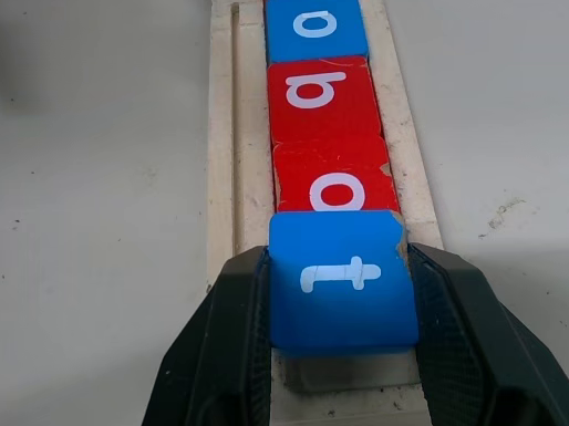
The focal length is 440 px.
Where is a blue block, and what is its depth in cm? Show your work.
Position in the image: (329, 311)
Edge pixels: (342, 212), (344, 354)
Size in pixels = sqrt((344 - 342)**2 + (354 - 212)**2) = 142 px
Real size ~ 3.0 cm
Depth = focal length * real size / size in pixels = 440 * 3.0 / 142 = 9.3 cm
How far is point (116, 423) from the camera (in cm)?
10.0
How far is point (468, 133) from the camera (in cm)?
13.1
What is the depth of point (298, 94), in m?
0.129
